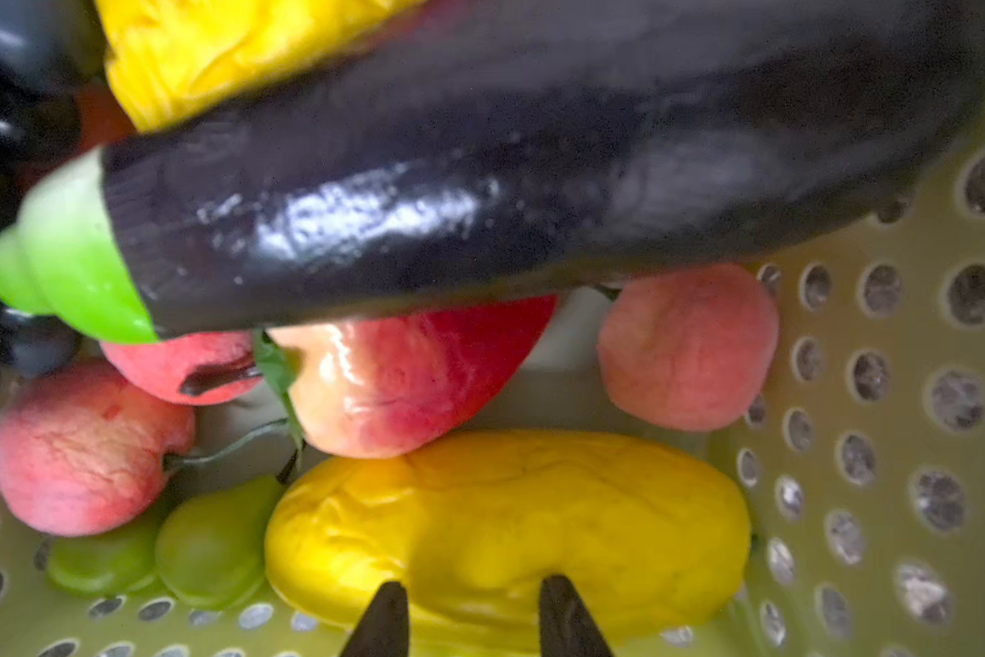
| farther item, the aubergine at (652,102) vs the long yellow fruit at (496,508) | long yellow fruit |
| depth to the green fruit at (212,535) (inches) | 4.8 |
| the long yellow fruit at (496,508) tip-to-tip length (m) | 0.120 |
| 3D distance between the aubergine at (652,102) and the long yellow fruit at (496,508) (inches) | 3.5 |
